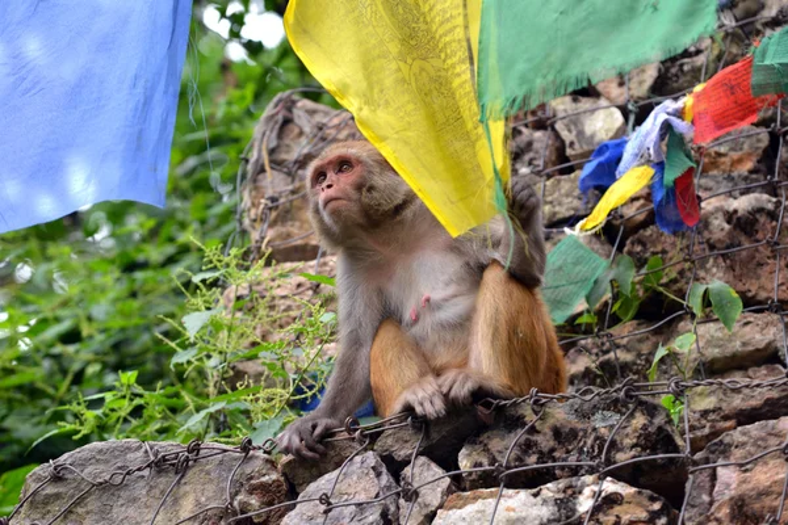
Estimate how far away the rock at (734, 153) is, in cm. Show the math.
Edge pixels: (699, 150), (767, 146)
Real size ~ 37.5 cm
Size in pixels = sqrt((767 - 699)**2 + (150 - 146)**2) = 68 px
Focal length ~ 1060 px
Distance = focal length * real size / size in pixels = 1060 * 37.5 / 68 = 584.6 cm
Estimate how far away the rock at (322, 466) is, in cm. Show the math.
Edge pixels: (287, 482), (352, 438)
Real size ~ 31.0 cm
Size in pixels = sqrt((352 - 287)**2 + (482 - 438)**2) = 78 px
Distance = focal length * real size / size in pixels = 1060 * 31.0 / 78 = 421.3 cm
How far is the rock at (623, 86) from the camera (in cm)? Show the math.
Edge pixels: (595, 88), (660, 64)
Real size ~ 41.7 cm
Size in pixels = sqrt((660 - 595)**2 + (88 - 64)**2) = 69 px
Distance = focal length * real size / size in pixels = 1060 * 41.7 / 69 = 640.6 cm
